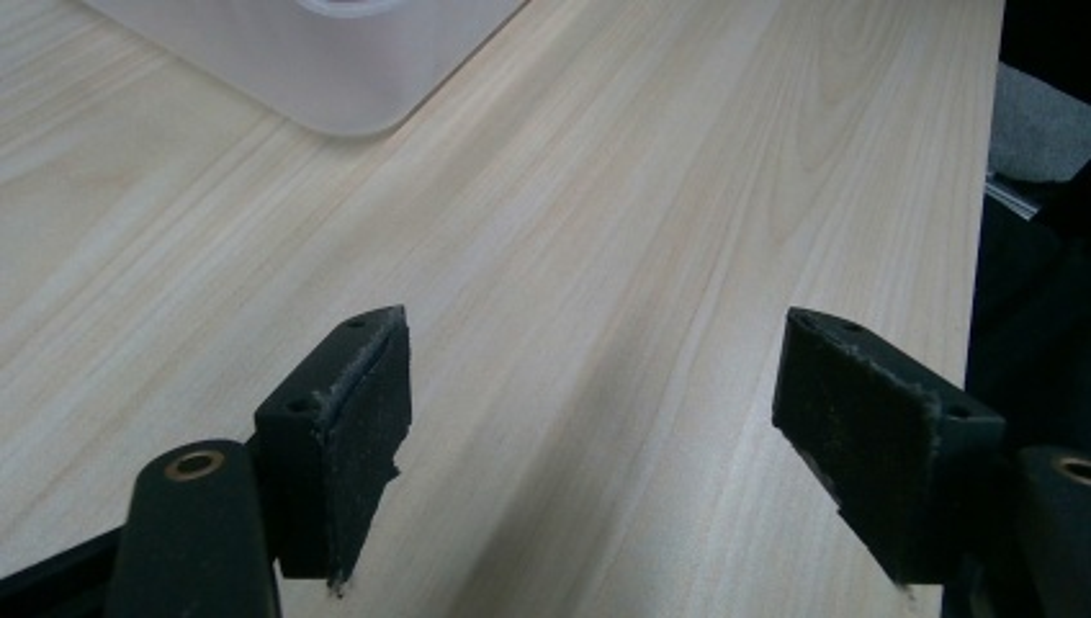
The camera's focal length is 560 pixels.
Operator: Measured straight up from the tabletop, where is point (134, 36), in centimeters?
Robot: Its height is 0.0 centimeters.
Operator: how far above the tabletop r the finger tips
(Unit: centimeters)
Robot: The drop is 3.7 centimeters.
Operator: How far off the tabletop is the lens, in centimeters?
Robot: It's 13.6 centimeters up.
